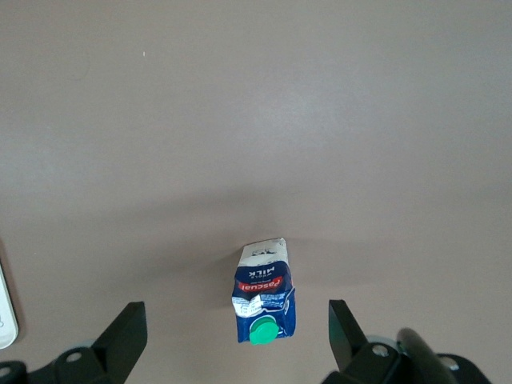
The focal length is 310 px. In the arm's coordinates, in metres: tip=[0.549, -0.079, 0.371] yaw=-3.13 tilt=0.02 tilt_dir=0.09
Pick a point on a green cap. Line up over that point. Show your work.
Green cap: pixel (264, 328)
Spot straight below the gripper: (253, 202)
Error right in the image ≈ 0.015 m
Error up in the image ≈ -0.115 m
Image right, in the arm's axes = (cos(yaw), sin(yaw)) = (cos(-3.13), sin(-3.13)) = (-1.000, -0.012)
Image up, in the arm's axes = (-sin(yaw), cos(yaw)) = (0.012, -1.000)
Move = error right × image right + error up × image up = 0.015 × (-1.000, -0.012) + (-0.115) × (0.012, -1.000) = (-0.016, 0.115) m
Goal = tip + move = (0.549, -0.079) + (-0.016, 0.115) = (0.533, 0.036) m
Distance to move = √((-0.016)² + 0.115²) = 0.116 m
Lined up before the move (within 0.02 m)? 0.116 ≥ 0.02, so no
